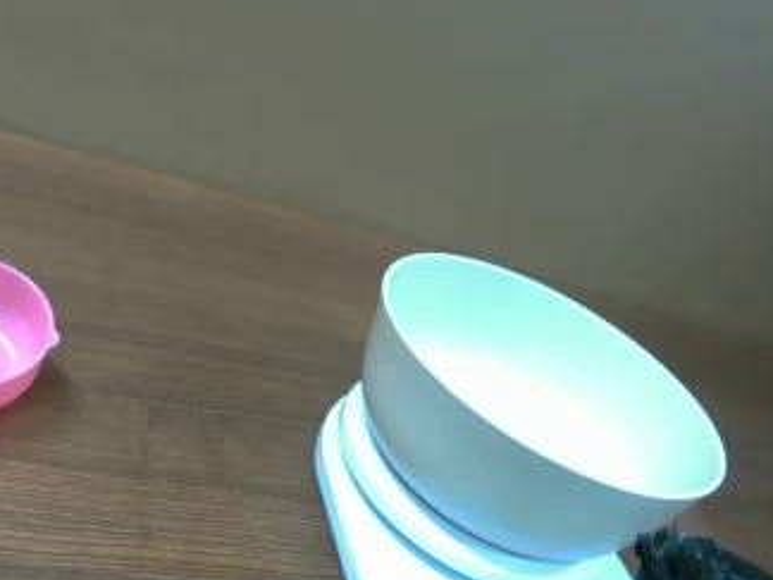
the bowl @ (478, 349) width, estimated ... 5 in.
